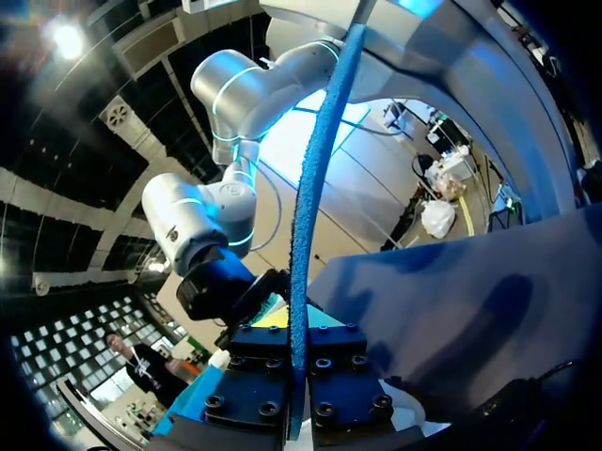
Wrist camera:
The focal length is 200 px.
Depth ordering question: the point at x=368, y=160 in front of the point at x=142, y=331 relative to the camera? Return JSON.
=> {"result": true}
For this image, determine the depth of the point at x=178, y=193. [feet] Return JSON.
=> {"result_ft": 1}
Quick one: depth of the point at x=250, y=264, in feet? Return JSON.
=> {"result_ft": 7}
closer one? the point at x=166, y=132 / the point at x=321, y=211
Return JSON.
=> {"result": "point at x=321, y=211"}
Depth estimate for the point at x=357, y=210, please. [feet] Return JSON.
=> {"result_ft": 7}
Roughly how far is the point at x=142, y=331 from the point at x=321, y=211 in the actual scene, in feet? Return JSON.
=> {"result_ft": 23}
